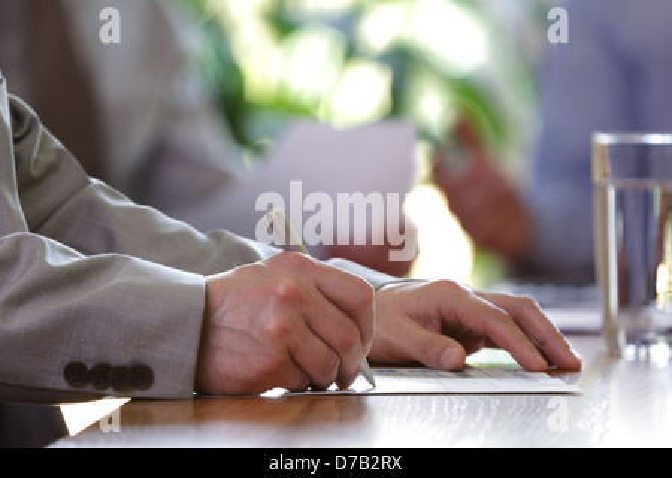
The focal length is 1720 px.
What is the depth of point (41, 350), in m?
1.034
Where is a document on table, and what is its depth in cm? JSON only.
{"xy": [450, 383], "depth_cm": 109.8}
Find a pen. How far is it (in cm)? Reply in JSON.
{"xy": [297, 247], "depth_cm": 109.3}
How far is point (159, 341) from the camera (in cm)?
102.9
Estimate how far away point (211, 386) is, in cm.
104.5
